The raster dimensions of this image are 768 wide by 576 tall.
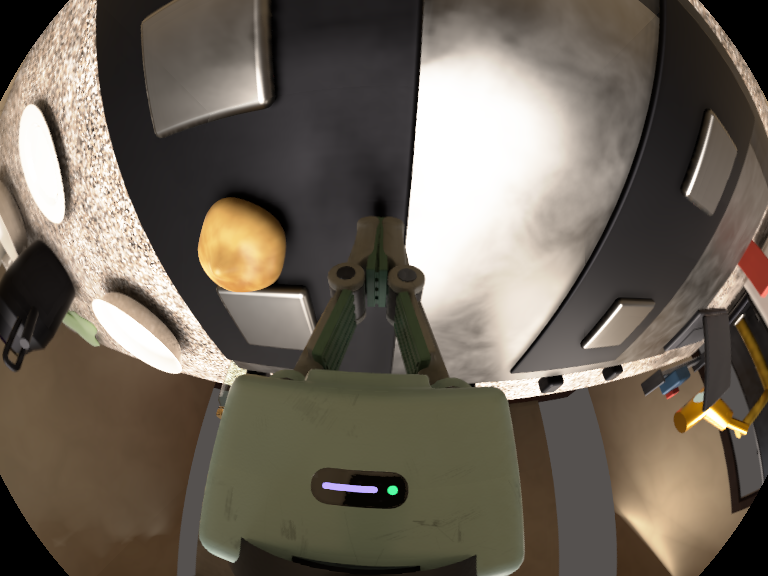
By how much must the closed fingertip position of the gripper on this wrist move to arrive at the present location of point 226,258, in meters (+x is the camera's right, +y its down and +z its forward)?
(-0.090, 0.003, -0.004)

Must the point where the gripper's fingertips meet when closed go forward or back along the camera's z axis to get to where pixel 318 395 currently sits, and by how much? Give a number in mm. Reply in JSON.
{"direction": "back", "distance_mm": 81}

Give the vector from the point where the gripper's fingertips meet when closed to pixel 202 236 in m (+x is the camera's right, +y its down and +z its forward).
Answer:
(-0.113, -0.012, -0.002)

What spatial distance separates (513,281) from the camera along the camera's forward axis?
20.0 cm

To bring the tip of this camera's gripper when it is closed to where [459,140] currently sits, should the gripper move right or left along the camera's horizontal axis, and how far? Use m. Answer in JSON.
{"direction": "right", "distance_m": 0.045}

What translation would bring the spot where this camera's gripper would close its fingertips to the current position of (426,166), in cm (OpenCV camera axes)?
(2.7, -5.1, 0.3)

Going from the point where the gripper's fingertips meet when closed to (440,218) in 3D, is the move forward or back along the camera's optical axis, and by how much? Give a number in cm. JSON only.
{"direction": "forward", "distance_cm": 2.8}

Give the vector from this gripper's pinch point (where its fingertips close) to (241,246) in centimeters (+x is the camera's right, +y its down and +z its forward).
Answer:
(-8.2, -0.4, 0.0)

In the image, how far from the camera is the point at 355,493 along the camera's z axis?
38 mm

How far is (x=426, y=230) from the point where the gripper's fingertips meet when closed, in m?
0.050

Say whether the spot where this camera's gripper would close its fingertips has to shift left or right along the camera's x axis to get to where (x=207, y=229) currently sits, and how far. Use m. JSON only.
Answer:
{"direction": "left", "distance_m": 0.106}

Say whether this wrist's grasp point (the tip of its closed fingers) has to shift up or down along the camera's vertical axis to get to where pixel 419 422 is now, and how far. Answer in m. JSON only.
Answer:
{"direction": "down", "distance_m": 0.049}

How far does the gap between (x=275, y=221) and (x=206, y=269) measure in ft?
0.192

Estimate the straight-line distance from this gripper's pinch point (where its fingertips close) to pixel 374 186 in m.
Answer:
0.039

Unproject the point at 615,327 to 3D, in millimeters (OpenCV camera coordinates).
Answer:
(278, 47, 218)

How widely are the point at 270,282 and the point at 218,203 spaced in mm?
63

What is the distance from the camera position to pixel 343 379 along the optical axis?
62 mm

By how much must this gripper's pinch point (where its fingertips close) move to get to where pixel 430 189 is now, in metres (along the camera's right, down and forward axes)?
(0.031, -0.040, 0.014)

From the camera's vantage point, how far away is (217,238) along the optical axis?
0.425 feet

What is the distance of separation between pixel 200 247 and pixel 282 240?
2.28 inches
